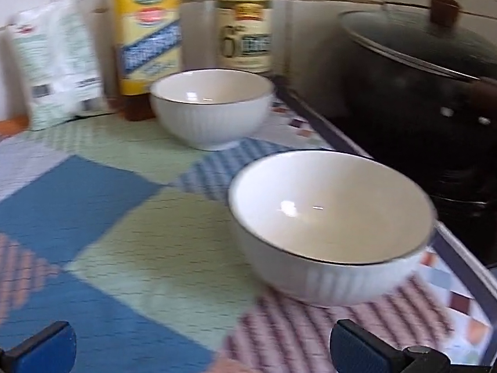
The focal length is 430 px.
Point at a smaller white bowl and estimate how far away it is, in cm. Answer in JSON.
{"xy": [211, 108], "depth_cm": 36.2}
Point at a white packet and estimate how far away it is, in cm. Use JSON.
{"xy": [50, 39], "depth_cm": 45.3}
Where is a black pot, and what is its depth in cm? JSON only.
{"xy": [437, 100], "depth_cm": 35.7}
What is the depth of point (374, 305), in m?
0.245
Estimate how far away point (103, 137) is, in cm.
45.8
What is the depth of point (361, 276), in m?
0.191
